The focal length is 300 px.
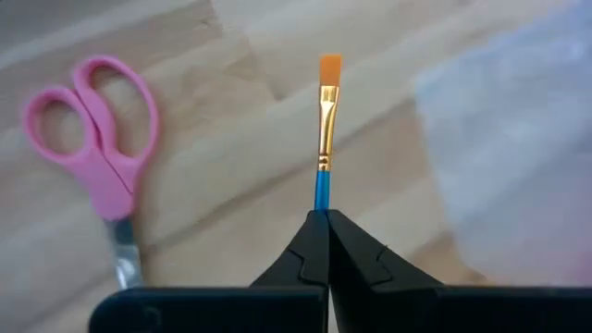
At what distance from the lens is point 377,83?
0.591 feet

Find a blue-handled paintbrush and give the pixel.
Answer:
[325, 110]

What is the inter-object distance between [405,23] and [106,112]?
0.17 m

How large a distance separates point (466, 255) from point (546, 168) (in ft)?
0.31

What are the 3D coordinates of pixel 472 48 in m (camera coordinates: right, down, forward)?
(0.114, -0.079, 0.195)

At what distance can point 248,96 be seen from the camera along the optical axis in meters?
0.16

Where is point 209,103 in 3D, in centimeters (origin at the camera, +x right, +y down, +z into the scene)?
(-4.7, -3.5, 15.7)

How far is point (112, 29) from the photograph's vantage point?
0.14 metres

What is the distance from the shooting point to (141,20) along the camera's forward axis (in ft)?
0.47

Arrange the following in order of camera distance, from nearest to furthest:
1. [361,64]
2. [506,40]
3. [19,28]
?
1. [19,28]
2. [361,64]
3. [506,40]

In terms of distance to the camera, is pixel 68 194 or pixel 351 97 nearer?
pixel 68 194

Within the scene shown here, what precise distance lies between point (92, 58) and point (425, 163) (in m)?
0.19

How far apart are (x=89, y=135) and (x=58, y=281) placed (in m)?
0.07

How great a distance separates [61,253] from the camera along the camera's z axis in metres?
0.14

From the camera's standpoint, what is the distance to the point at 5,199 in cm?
13.6

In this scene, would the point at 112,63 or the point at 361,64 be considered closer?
the point at 112,63

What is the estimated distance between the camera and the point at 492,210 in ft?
0.71

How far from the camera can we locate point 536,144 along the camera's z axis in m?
0.22
